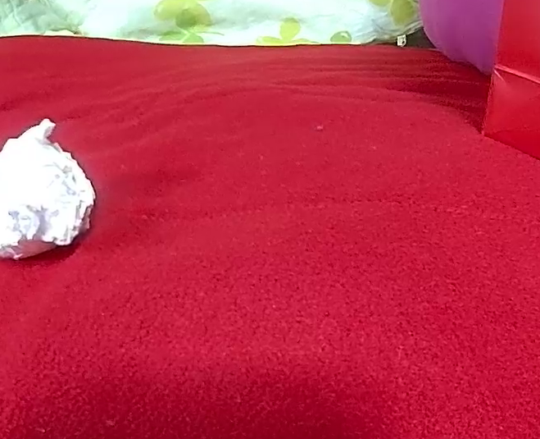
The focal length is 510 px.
- range to the spot at (209,336): 15 cm
- 3D dist the spot at (209,336) to the spot at (446,417): 7 cm
- the spot at (327,404) camera distance: 12 cm
